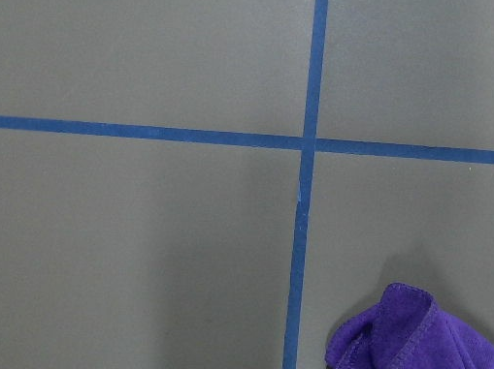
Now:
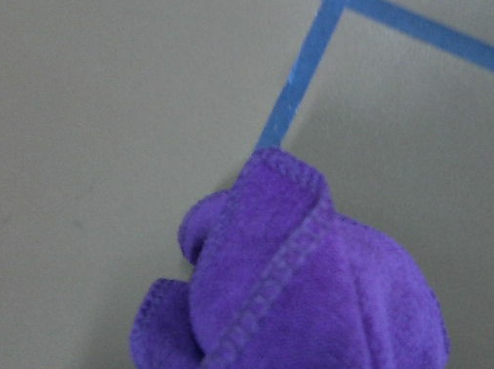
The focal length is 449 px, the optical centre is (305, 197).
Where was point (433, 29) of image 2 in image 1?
[366, 145]
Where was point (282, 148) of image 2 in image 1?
[308, 238]
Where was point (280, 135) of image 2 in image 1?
[305, 231]
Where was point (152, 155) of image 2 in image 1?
[238, 267]
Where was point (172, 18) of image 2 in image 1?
[222, 188]
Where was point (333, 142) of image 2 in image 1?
[334, 225]
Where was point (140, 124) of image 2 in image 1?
[225, 252]
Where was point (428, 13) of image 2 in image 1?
[360, 137]
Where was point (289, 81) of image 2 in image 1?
[299, 200]
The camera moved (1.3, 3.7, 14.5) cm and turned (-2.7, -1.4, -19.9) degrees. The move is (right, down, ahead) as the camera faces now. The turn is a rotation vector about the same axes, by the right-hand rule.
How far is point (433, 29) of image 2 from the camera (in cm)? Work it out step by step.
Match in image 1: (366, 145)
Lens distortion: small
Without the rotation = (366, 145) rotated by (2.7, 1.4, 19.9) degrees = (395, 150)
Shift in y = 150 - 29 = 121 px
Pixels from centre = 150 - 197 = -47 px
Depth = (focal length * move down - pixels from centre * move ahead) / shift = (449 * 3.7 - (-47) * 14.5) / 121 = (1661.3 - (-681.5)) / 121 = 2342.8 / 121 = 19.4 cm
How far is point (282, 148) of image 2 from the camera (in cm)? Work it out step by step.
Match in image 1: (308, 238)
Lens distortion: small
Without the rotation = (308, 238) rotated by (2.7, 1.4, 19.9) degrees = (308, 218)
Shift in y = 218 - 148 = 70 px
Pixels from centre = 218 - 197 = 21 px
Depth = (focal length * move down - pixels from centre * move ahead) / shift = (449 * 3.7 - 21 * 14.5) / 70 = (1661.3 - 304.5) / 70 = 1356.8 / 70 = 19.4 cm
